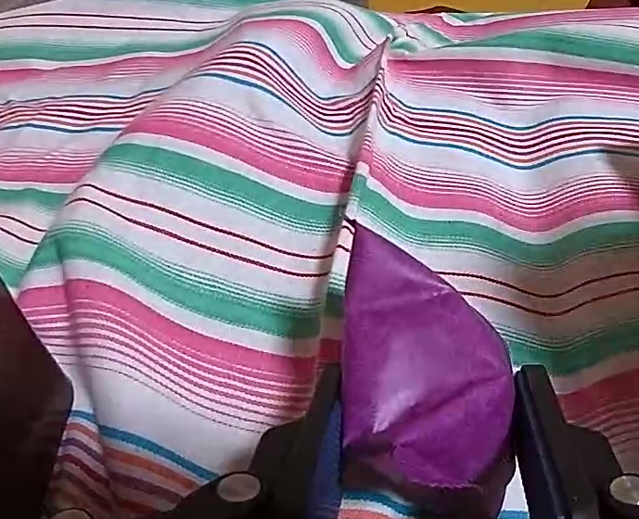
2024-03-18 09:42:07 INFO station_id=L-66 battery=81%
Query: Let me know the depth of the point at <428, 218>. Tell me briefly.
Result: Depth: 7.4 inches.
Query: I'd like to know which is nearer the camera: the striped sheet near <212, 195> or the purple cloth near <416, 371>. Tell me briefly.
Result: The purple cloth, by the look of it.
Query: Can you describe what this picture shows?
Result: A dark gripper is at a piece of purple material in front of a rumpled fabric with pink, green, white, blue and red stripes.
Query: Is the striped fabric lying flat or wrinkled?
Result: Wrinkled, with raised folds
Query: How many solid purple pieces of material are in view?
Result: There is one solid purple piece.
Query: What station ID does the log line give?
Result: The station ID is L-66.
